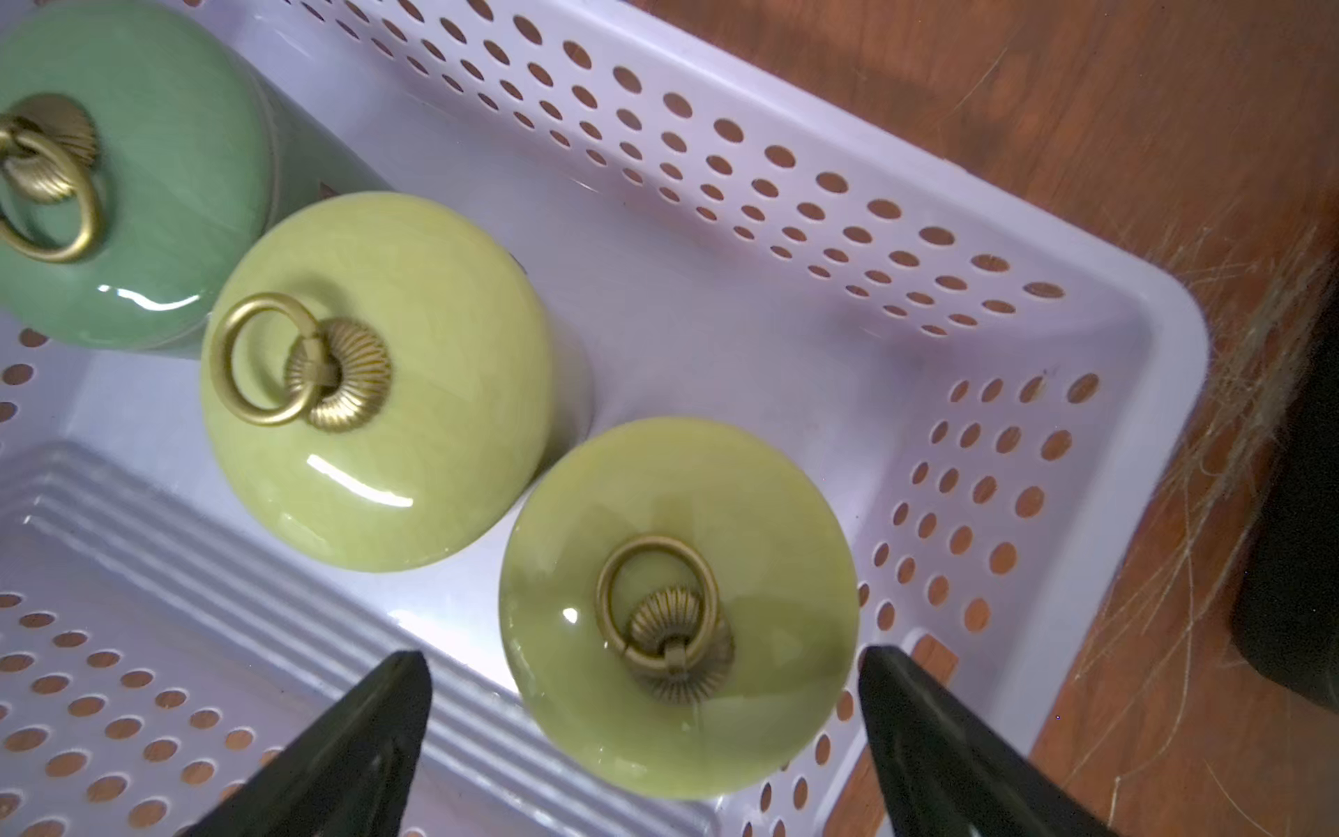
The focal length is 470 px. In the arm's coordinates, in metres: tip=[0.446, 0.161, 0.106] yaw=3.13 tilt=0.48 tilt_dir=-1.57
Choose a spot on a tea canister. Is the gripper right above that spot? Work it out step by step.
Tea canister: at (676, 507)
Where the gripper would land: (651, 679)
Offset right in the picture ≈ 0.005 m
Offset up in the picture ≈ 0.032 m
Picture right, in the arm's axes = (cos(yaw), sin(yaw)) = (cos(3.13), sin(3.13)) = (-1.000, 0.012)
Picture up, in the arm's axes = (-sin(yaw), cos(yaw)) = (-0.012, -1.000)
Move = offset right × picture right + offset up × picture up = 0.005 × (-1.000, 0.012) + 0.032 × (-0.012, -1.000) = (-0.005, -0.032) m
Target = tip + move = (0.446, 0.161) + (-0.005, -0.032) = (0.441, 0.129) m
Distance to move = √((-0.005)² + (-0.032)²) = 0.032 m
Lined up (within 0.02 m)? 0.032 ≥ 0.02, so no
